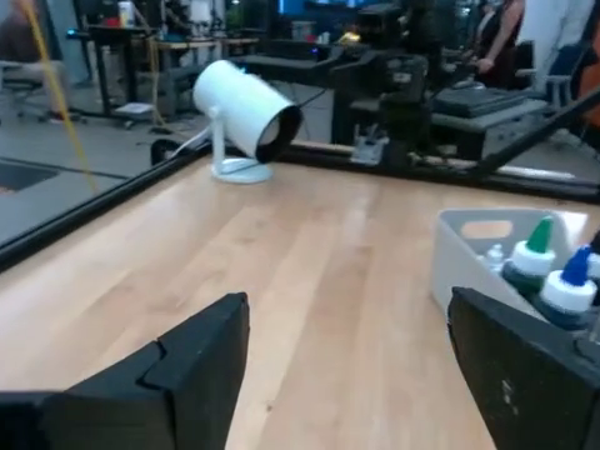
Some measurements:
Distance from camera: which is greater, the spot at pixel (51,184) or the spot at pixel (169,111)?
the spot at pixel (169,111)

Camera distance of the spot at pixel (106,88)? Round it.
3.7 m

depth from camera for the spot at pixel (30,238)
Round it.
0.4 m

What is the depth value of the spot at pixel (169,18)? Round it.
3.5 m

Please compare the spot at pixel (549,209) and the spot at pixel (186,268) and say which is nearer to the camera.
the spot at pixel (186,268)

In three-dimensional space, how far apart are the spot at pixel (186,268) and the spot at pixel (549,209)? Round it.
0.5 m

